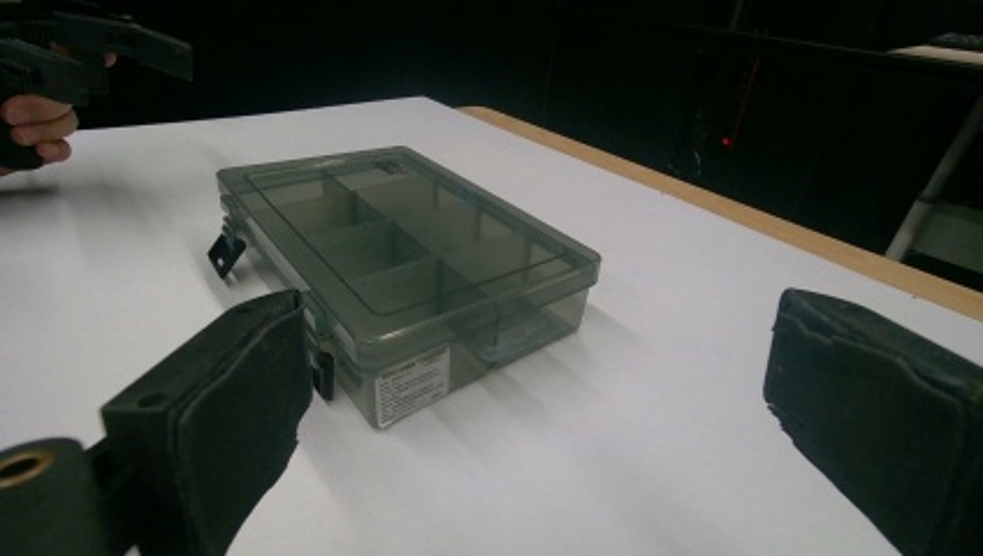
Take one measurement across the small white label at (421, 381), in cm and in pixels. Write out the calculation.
Physical span ≈ 3.4 cm
Opposite edges: (376, 404), (449, 368)
Span in pixels = sqrt((449 - 376)^2 + (404 - 368)^2) = 81 px
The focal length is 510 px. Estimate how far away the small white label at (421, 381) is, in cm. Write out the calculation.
Depth = focal length * physical span / span in pixels = 510 * 3.4 / 81 = 21.4 cm
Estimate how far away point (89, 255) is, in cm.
30.6
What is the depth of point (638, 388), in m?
0.25
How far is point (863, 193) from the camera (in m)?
1.45
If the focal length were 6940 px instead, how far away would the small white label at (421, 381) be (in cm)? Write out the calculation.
Depth = focal length * physical span / span in pixels = 6940 * 3.4 / 81 = 291.3 cm
